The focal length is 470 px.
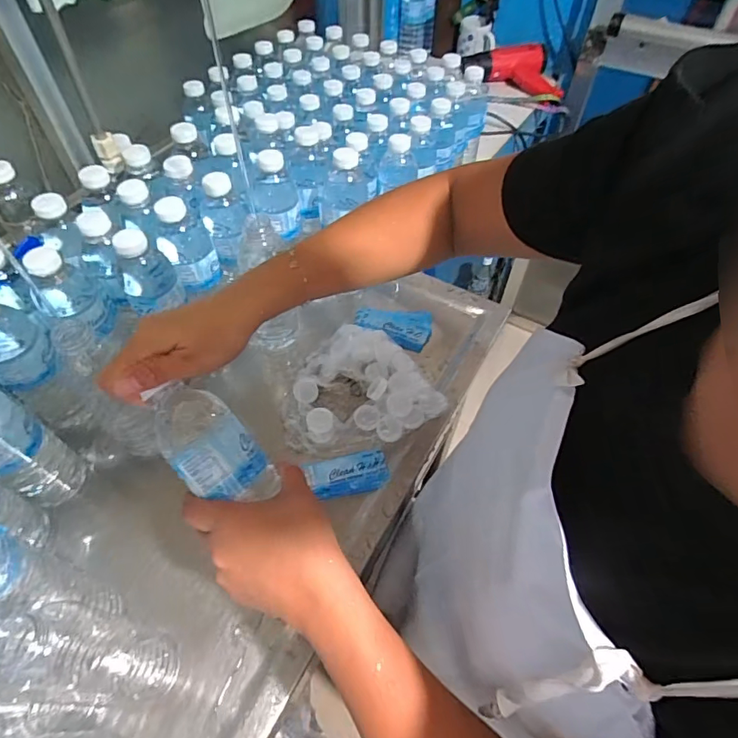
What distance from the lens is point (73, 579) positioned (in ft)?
1.505

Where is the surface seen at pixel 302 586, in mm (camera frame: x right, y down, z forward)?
(-44, 145, 312)

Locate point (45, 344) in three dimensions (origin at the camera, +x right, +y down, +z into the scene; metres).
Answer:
(-0.336, -0.025, 0.485)

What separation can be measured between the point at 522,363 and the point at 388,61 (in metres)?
0.743

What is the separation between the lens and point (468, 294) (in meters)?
0.703

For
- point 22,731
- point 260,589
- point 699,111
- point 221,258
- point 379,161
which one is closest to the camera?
point 699,111

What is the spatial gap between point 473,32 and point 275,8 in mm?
578

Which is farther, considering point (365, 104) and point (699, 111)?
point (365, 104)

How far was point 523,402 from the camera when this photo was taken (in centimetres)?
29.9

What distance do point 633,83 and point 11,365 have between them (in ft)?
4.432

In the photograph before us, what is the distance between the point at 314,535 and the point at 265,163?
1.411 ft

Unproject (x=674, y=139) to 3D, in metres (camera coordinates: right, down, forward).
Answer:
(0.153, -0.115, 0.235)

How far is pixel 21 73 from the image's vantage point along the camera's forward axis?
1.982 ft

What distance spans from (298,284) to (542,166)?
0.651 ft

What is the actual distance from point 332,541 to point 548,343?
0.657 ft

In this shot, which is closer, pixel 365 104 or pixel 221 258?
pixel 221 258

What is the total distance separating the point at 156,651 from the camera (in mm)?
443

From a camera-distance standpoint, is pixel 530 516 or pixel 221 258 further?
pixel 221 258

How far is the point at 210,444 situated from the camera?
1.120ft

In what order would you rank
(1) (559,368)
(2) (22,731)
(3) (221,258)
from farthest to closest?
1. (3) (221,258)
2. (2) (22,731)
3. (1) (559,368)

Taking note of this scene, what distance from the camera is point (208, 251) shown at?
0.573 meters

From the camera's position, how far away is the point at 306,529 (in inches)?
12.94

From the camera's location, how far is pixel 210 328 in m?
0.344
